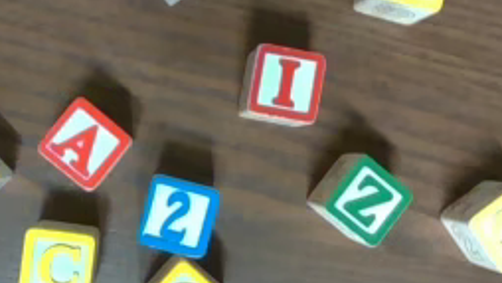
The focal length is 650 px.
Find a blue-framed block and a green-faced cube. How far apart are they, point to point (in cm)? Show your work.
Blue-framed block: pixel (168, 242), depth: about 27.3 cm
Green-faced cube: pixel (362, 198), depth: about 27.7 cm
Gap across the image: about 8.5 cm
Depth gap = 27.7 - 27.3 = 0.4 cm
Total distance = sqrt(gap across the image^2 + depth gap^2) = sqrt(8.5^2 + 0.4^2) = 8.5 cm
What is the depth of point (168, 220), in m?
0.27
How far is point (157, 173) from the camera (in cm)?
30.2
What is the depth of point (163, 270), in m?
0.29
